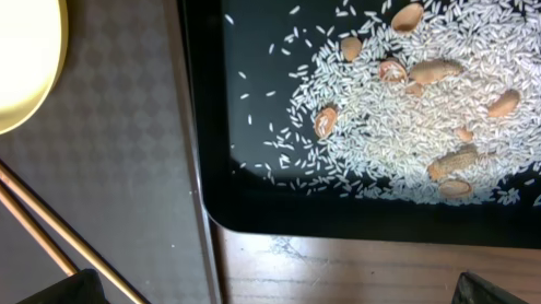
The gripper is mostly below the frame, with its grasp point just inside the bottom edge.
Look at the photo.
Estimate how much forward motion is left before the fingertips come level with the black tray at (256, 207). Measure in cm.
15.3 cm
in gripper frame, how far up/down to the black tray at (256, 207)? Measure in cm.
down 5.9 cm
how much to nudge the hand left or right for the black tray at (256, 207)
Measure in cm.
left 1.3 cm
